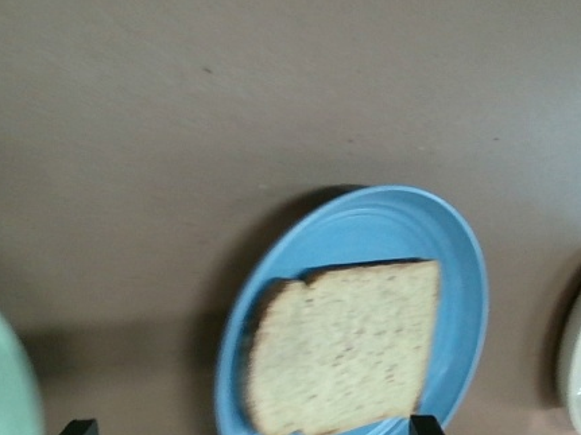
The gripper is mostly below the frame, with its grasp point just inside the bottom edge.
| claw tip to the bread slice distance | 14.8 cm |
| shift to point the jaws at the blue plate at (376,222) | 6.2 cm to the right and 5.4 cm up |
| gripper advance to level with the blue plate at (376,222) | 15.5 cm |
